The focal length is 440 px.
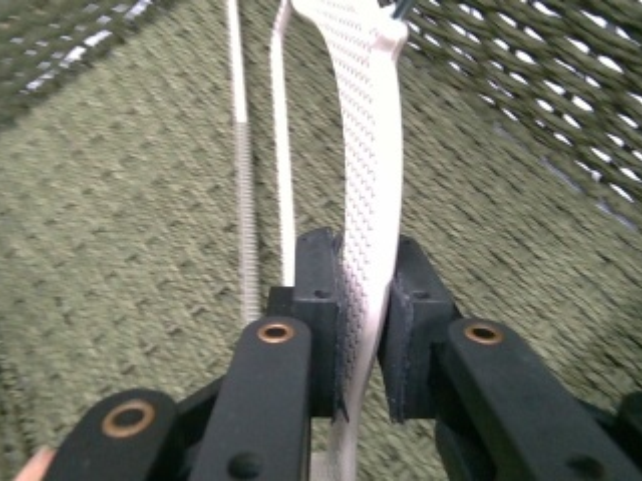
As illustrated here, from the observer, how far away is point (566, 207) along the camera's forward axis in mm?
188

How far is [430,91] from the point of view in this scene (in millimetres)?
219

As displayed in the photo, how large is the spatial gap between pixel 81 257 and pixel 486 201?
19.8 centimetres

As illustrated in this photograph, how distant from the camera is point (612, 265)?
17.6cm

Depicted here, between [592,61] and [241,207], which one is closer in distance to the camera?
[592,61]

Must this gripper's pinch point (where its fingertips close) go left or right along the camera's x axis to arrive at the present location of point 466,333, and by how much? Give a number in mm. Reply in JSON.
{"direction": "right", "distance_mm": 18}

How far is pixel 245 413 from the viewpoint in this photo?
5.6cm

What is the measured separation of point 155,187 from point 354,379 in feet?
0.569

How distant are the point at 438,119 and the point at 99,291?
7.28 inches

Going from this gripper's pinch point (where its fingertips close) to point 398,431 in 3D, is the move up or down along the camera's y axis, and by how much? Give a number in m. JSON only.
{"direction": "down", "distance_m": 0.068}

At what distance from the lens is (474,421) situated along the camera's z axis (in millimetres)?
62

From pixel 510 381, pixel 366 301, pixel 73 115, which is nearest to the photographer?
pixel 510 381

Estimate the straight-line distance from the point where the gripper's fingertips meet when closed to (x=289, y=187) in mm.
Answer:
106

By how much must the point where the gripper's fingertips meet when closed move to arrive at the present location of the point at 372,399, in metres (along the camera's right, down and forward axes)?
(0.015, 0.058, 0.064)

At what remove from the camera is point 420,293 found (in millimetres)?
82

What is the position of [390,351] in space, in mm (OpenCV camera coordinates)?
(14, 22, 87)

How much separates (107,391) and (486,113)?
215 millimetres

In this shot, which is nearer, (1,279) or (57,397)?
(57,397)

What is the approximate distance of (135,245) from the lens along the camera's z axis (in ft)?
0.702

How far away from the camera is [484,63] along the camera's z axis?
0.627ft

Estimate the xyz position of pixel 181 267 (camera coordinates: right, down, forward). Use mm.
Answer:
(-67, 13, 206)

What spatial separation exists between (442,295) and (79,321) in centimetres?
18.7

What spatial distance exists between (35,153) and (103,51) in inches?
3.03

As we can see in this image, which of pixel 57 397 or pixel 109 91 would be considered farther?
pixel 109 91

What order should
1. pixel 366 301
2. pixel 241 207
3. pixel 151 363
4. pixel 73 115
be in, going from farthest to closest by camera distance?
pixel 73 115 > pixel 241 207 > pixel 151 363 > pixel 366 301

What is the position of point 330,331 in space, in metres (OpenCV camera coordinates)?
(0.002, 0.017, 0.080)

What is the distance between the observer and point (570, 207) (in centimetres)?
18.8
